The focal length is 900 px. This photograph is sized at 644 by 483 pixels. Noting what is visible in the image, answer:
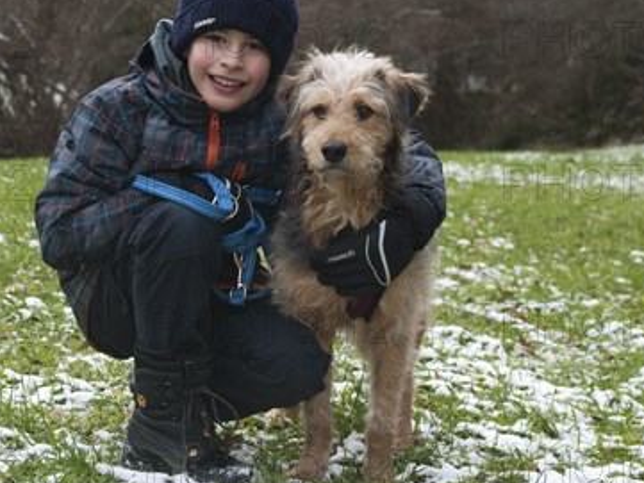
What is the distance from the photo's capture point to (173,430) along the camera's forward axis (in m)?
3.48

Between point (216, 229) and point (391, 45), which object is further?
point (391, 45)

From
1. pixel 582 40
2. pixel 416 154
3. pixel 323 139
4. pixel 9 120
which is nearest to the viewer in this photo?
pixel 323 139

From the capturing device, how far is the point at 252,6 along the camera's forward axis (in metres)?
3.50

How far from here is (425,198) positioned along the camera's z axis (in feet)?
12.2

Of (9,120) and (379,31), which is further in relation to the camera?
(379,31)

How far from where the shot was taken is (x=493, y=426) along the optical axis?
4650 millimetres

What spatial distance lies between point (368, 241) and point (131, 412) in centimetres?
164

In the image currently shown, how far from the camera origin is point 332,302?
363 centimetres

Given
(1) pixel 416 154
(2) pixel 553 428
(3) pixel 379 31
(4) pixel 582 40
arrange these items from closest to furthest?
(1) pixel 416 154 → (2) pixel 553 428 → (3) pixel 379 31 → (4) pixel 582 40

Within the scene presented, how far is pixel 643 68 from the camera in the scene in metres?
32.0

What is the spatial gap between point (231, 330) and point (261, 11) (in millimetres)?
1308

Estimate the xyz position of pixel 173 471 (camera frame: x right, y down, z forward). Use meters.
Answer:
(-0.57, 0.88, 3.45)

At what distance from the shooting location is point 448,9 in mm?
29492

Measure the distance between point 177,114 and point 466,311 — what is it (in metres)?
4.30

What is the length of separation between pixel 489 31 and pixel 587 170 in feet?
45.0

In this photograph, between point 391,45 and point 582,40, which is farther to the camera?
point 582,40

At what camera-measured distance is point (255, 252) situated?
385 cm

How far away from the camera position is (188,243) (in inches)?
131

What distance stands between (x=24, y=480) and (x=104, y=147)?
1.27m

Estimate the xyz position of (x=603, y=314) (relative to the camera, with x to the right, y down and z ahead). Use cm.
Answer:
(239, 62, 760)

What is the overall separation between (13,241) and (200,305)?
520 centimetres

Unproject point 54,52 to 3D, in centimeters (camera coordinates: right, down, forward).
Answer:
(-542, -383, 1809)
